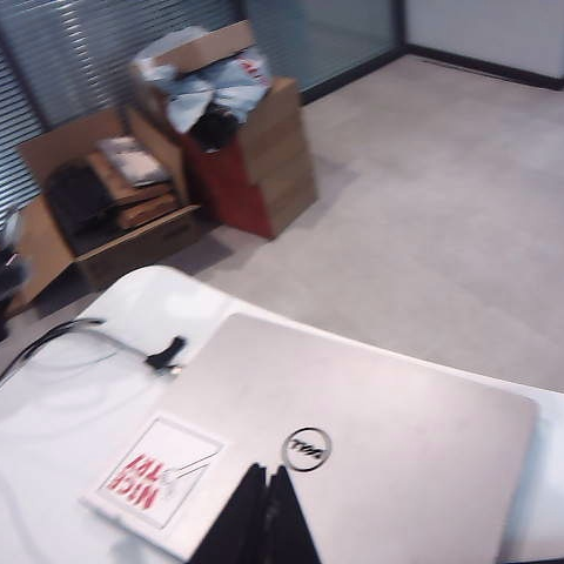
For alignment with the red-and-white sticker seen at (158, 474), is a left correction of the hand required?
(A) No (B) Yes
(B)
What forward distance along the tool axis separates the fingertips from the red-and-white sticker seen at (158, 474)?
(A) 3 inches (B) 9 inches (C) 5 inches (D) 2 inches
(B)
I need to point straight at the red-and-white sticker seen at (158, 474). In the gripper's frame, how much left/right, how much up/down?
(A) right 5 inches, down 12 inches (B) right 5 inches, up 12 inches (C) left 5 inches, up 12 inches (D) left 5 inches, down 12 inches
(D)
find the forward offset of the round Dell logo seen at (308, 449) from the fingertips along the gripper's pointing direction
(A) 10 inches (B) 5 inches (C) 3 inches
(A)
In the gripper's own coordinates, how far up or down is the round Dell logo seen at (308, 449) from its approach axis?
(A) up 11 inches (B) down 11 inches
(B)
